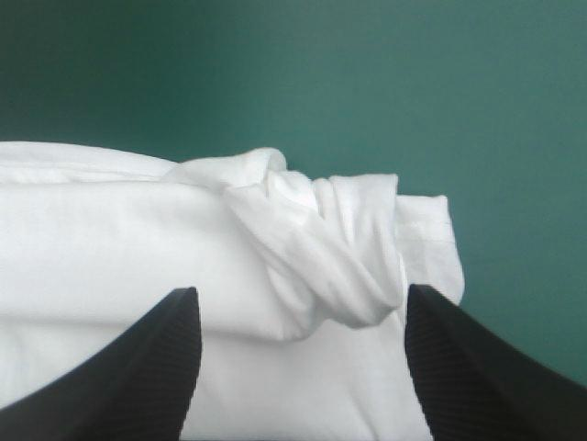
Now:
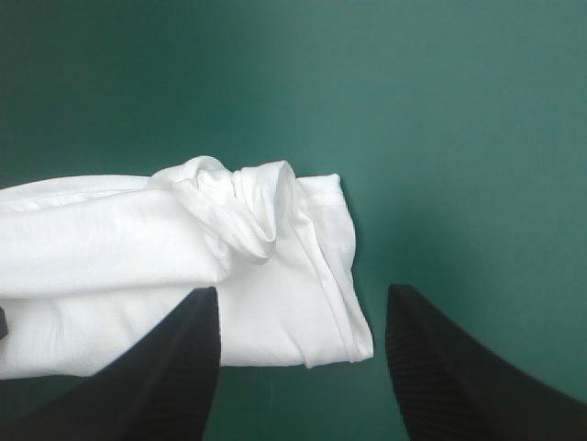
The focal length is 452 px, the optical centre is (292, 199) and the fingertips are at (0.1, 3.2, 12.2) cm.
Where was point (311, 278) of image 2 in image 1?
[394, 335]
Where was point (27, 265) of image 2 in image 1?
out of view
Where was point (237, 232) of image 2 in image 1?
[335, 281]
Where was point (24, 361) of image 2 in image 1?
out of view
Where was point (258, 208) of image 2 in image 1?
[365, 244]
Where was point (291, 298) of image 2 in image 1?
[365, 359]
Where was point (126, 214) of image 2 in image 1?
[136, 214]
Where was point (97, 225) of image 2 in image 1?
[89, 223]
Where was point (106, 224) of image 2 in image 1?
[104, 224]
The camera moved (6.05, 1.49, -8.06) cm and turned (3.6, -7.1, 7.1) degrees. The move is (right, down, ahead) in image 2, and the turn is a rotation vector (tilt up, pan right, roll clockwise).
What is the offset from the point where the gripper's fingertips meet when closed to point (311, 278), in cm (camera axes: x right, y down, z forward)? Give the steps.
Same point in image 1: (394, 335)
Lens distortion: small
With the camera's turn undone = (394, 335) rotated by (-3.6, 7.1, -7.1) degrees = (477, 354)
Disparity in x = 477 - 311 = 166 px
Pixels from centre = 477 - 292 = 185 px
Depth = (focal length · move right - pixels from centre · move ahead) / disparity = (452 · 6.05 - 185 · (-8.06)) / 166 = (2734.6 - (-1491.1)) / 166 = 4225.7 / 166 = 25.5 cm
Right of the camera = (x - centre x) · depth / focal length = (311 - 292) · 25.5 / 452 = 1.1 cm
Down from the camera = (y - centre y) · depth / focal length = (278 - 199) · 25.5 / 452 = 4.5 cm
From the fingertips = (right, down, depth) - fingertips = (1.1, 4.5, 25.5) - (0.1, 3.2, 12.2) = (1.0, 1.3, 13.3) cm
Between the fingers? no
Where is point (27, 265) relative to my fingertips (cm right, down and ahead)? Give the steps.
Same point in image 1: out of view, so can't triangulate
Depth by eye ≈ 28.1 cm
Right of the camera ≈ -16.3 cm
Down from the camera ≈ 4.1 cm
From the fingertips = (right, down, depth) - fingertips = (-16.3, 4.1, 28.1) - (0.1, 3.2, 12.2) = (-16.4, 0.9, 15.9) cm
Between the fingers? no
